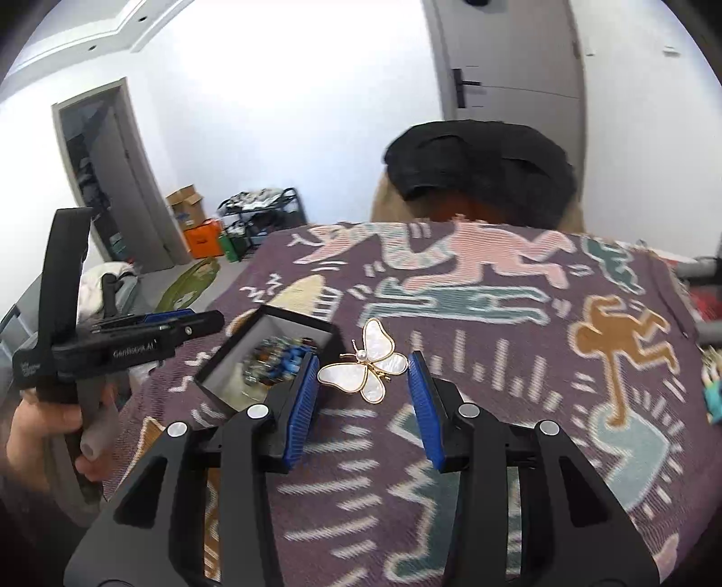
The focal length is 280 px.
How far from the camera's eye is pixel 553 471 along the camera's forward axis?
44 millimetres

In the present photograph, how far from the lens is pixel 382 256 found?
1.429 feet

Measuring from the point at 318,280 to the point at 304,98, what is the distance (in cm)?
157.1

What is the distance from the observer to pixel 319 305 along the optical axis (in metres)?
0.369

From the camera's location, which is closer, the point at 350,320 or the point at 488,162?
the point at 350,320

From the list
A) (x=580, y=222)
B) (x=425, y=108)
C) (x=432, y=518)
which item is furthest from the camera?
(x=425, y=108)

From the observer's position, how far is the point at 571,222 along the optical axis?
0.481 metres

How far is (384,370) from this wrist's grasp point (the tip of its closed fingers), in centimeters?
1.0

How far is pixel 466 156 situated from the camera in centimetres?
55.0

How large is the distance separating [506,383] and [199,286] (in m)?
2.300

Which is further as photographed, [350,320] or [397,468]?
[350,320]

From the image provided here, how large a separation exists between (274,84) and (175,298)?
1.804m

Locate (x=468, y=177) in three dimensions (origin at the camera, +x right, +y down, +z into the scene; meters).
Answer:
(0.240, -0.252, 0.559)

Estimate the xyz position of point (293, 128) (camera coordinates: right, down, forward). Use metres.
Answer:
(-0.447, -1.051, 1.566)

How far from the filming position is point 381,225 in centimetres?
47.6

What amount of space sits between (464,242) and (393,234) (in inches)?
4.68

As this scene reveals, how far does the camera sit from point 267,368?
0.244m

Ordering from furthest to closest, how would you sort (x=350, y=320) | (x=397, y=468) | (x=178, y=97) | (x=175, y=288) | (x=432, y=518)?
(x=175, y=288)
(x=178, y=97)
(x=350, y=320)
(x=397, y=468)
(x=432, y=518)

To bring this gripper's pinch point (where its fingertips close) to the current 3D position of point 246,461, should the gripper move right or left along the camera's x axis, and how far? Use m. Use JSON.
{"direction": "left", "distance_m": 0.031}

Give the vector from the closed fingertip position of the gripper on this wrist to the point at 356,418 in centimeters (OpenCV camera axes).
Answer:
(-0.6, 8.1, 10.4)

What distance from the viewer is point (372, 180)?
5.542 ft

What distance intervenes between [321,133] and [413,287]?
5.180 feet

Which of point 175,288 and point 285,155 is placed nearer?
point 285,155

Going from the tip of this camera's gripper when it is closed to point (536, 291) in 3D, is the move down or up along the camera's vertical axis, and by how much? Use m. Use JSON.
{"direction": "up", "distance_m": 0.033}

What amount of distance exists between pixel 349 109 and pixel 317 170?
48.2 centimetres

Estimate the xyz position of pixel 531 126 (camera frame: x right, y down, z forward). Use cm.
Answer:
(96.2, -92.3, 115.1)

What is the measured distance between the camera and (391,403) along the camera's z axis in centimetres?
23.9
